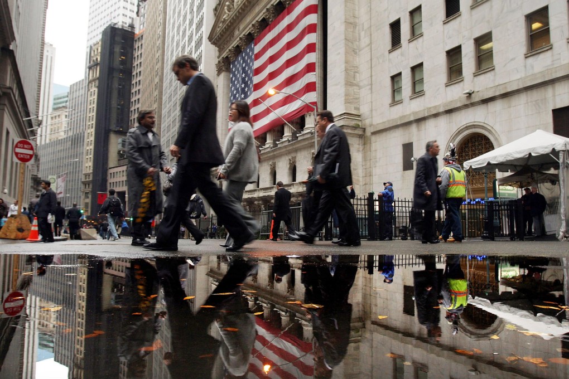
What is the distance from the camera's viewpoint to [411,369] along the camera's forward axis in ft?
4.53

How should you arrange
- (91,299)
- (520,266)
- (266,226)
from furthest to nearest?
(266,226) → (520,266) → (91,299)

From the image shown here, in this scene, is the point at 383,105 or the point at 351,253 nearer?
the point at 351,253

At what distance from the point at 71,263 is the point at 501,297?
12.8 feet

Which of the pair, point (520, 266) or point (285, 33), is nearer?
point (520, 266)

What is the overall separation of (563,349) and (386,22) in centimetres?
2742

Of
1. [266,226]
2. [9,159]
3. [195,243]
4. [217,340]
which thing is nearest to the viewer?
[217,340]

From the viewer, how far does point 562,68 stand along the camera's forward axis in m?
16.7

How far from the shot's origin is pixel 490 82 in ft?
65.2

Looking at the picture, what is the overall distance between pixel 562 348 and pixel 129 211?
6.50 meters

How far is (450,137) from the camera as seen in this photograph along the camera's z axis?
70.7 ft

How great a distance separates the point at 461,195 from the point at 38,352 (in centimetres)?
1053

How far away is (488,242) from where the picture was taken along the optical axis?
10.9 m

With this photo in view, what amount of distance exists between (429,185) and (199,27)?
6523 centimetres

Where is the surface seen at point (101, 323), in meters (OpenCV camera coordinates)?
(-0.84, 0.61, 1.96)

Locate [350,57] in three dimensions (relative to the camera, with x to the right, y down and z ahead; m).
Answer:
(4.47, -8.95, 28.84)

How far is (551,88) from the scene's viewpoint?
56.3 ft

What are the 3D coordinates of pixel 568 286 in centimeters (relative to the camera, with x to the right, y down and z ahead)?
(216, 74, 324)

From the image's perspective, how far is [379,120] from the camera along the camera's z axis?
87.7ft

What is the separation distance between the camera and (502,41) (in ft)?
63.4

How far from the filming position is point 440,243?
31.9 feet

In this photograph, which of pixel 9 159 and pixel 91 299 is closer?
pixel 91 299

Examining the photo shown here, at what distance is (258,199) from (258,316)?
1512 inches
